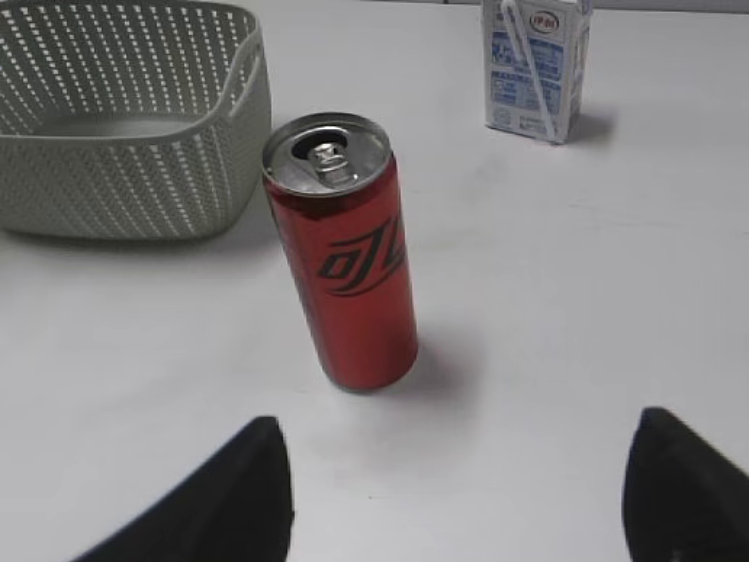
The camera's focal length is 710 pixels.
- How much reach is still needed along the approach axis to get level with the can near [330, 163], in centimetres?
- 18.9 centimetres
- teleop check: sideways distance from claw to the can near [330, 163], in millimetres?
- left: 49 millimetres
